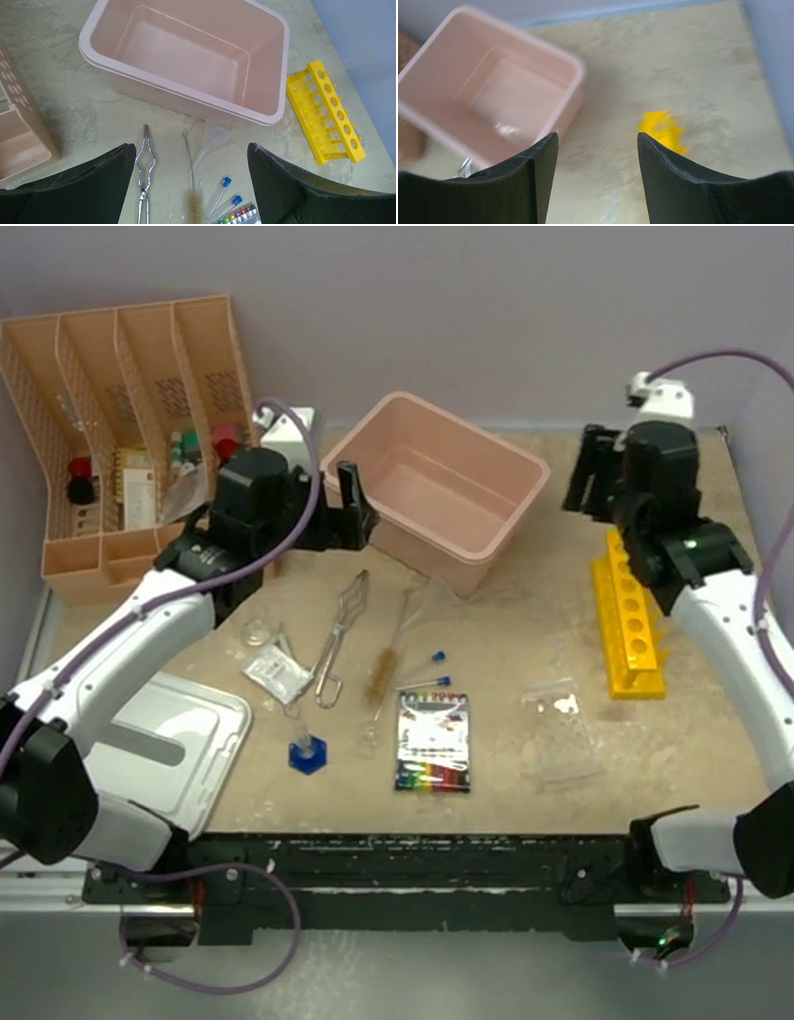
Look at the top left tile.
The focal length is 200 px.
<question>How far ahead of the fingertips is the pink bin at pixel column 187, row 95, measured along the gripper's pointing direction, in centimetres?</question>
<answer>11.0 centimetres</answer>
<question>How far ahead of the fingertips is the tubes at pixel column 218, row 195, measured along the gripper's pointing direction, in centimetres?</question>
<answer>6.1 centimetres</answer>
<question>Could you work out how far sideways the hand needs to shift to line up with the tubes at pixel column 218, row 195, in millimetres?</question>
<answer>42 millimetres right</answer>
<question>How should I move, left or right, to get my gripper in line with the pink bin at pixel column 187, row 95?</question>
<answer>left</answer>
